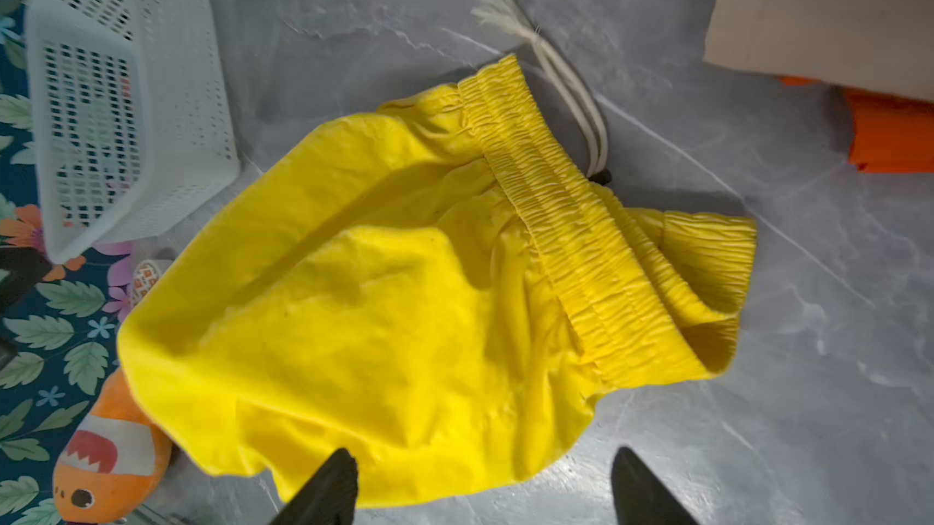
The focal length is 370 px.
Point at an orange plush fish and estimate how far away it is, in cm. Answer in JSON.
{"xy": [111, 466], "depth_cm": 42.1}
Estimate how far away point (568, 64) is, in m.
0.267
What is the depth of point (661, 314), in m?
0.181
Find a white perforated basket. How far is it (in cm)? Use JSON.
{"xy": [132, 127], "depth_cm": 52.3}
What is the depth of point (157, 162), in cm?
33.3
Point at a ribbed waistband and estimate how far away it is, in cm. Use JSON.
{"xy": [616, 312], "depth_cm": 18.8}
